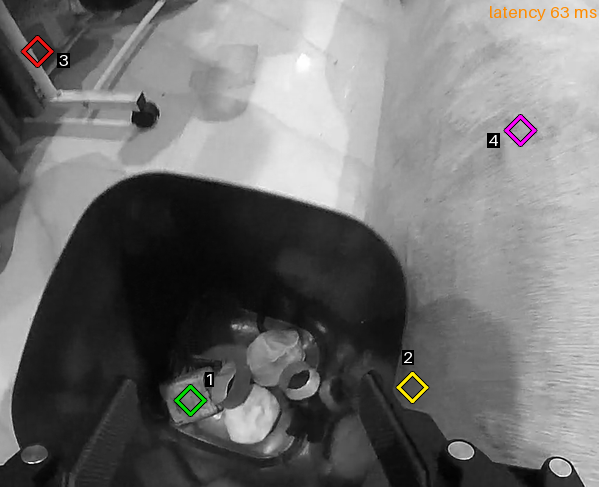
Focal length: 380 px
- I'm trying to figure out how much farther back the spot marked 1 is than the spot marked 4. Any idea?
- 26.6 centimeters
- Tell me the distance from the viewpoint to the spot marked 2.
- 16.5 centimeters
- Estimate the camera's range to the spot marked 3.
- 55.8 centimeters
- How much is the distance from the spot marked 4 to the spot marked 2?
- 12.9 centimeters
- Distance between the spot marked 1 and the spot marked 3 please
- 73.6 centimeters
